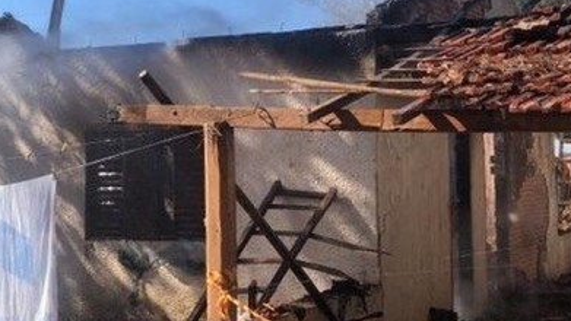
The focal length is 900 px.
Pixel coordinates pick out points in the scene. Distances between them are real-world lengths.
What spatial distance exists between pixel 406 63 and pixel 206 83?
345cm

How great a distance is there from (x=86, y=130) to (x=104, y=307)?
2181 millimetres

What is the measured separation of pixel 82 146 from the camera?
11022mm

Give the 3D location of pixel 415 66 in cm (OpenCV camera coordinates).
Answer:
(107, -78, 744)

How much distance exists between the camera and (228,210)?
7.09 m

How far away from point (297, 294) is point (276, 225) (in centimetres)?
82

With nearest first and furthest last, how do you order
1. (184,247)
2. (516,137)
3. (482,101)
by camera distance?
(482,101)
(184,247)
(516,137)

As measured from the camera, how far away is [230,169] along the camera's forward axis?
7.08 meters

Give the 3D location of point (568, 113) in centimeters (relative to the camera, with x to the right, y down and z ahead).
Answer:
(180, -30, 580)

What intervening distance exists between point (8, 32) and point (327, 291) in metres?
5.88

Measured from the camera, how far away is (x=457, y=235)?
12886 millimetres

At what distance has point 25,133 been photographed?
11.5 meters

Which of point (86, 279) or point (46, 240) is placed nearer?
point (46, 240)

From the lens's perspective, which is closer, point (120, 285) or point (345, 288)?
point (345, 288)

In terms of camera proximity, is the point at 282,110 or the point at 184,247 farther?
the point at 184,247

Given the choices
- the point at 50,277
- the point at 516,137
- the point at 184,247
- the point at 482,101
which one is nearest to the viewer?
the point at 482,101

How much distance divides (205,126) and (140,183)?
13.1 feet

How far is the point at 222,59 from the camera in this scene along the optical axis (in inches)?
402

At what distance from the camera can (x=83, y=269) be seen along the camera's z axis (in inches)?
437

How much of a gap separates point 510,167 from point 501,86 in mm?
9262

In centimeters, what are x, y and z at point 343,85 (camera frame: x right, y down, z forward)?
(40, -52, 625)

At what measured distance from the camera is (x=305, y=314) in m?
8.24

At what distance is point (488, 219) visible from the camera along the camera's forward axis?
47.1 ft
